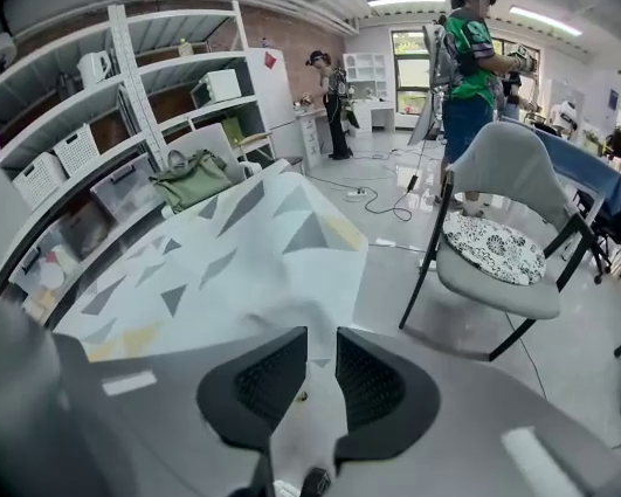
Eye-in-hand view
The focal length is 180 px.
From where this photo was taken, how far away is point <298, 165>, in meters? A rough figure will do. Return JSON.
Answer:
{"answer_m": 1.49}
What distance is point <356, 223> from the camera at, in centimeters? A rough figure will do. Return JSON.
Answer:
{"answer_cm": 131}
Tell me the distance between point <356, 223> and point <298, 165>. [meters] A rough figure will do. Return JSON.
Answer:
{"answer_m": 0.74}
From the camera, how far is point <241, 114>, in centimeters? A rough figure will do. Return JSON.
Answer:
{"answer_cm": 146}
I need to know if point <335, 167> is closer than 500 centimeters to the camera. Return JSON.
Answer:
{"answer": true}
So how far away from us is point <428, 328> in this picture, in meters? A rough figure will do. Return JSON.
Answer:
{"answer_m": 0.68}
